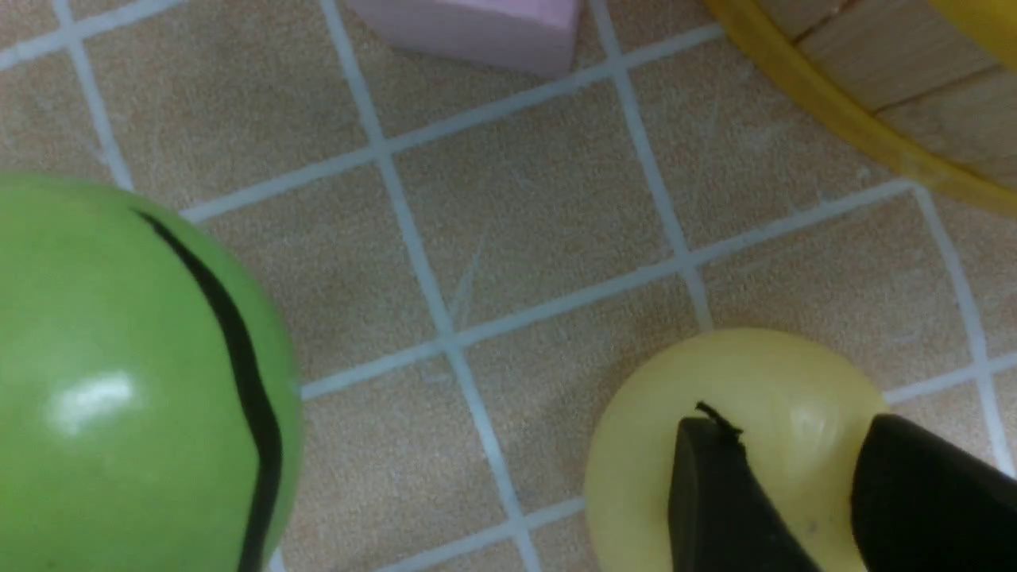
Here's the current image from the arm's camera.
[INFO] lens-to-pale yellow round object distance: 113 millimeters.
